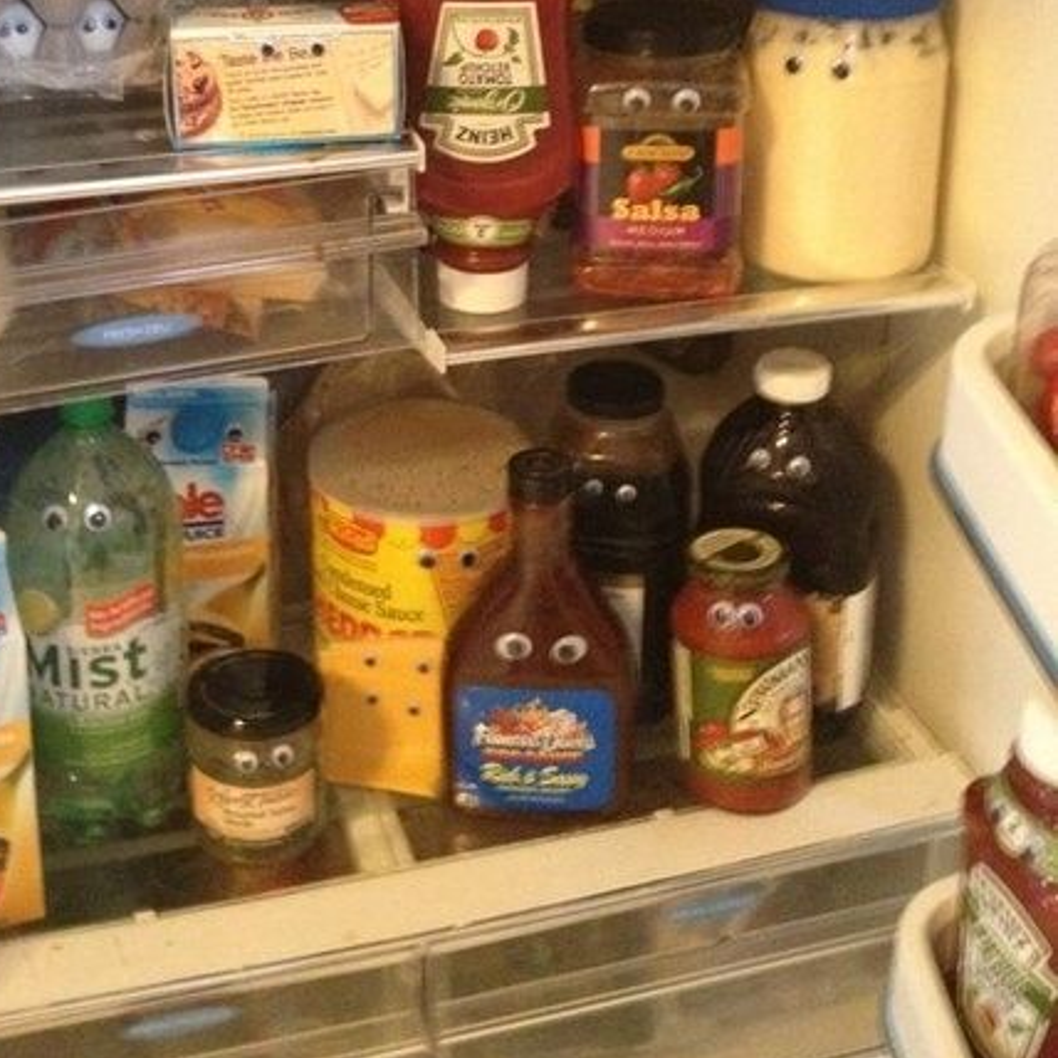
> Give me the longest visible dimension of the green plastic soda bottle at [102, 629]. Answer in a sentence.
My estimate is 27 cm.
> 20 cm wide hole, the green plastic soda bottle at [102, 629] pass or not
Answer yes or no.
yes
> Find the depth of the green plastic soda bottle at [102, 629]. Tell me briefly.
Roughly 163 cm.
